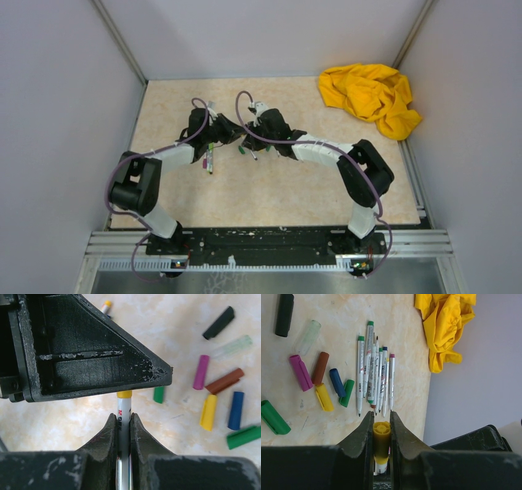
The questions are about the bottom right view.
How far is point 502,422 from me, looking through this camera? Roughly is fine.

70cm

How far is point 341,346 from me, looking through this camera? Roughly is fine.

25cm

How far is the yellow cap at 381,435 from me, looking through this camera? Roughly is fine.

11cm

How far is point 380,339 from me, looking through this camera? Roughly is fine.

34cm

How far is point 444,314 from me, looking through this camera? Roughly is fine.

52cm

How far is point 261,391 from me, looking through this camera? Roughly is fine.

16cm

